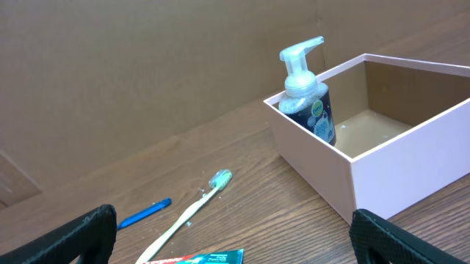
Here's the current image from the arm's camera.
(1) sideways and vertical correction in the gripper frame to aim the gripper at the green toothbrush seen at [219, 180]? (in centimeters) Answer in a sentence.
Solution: Aligning the claw with the green toothbrush seen at [219, 180] in gripper coordinates takes 2.7 cm to the left and 16.6 cm down.
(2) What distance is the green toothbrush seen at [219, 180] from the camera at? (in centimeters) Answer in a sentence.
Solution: From where the picture was taken, the green toothbrush seen at [219, 180] is about 38.4 cm away.
